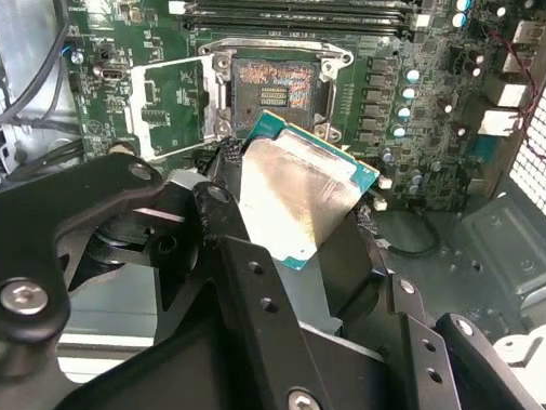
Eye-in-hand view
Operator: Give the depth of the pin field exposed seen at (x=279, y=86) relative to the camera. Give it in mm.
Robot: 298
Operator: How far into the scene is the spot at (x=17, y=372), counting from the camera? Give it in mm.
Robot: 57
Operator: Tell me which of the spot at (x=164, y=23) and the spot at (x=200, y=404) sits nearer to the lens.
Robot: spot at (x=200, y=404)
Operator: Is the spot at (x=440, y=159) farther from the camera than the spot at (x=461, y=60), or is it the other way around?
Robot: spot at (x=440, y=159)
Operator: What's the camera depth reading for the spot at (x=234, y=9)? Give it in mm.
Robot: 271
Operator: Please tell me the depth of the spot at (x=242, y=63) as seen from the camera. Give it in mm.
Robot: 289
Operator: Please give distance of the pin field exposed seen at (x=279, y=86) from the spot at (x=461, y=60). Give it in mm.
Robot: 119
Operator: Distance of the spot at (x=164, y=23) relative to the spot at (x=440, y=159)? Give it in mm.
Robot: 221
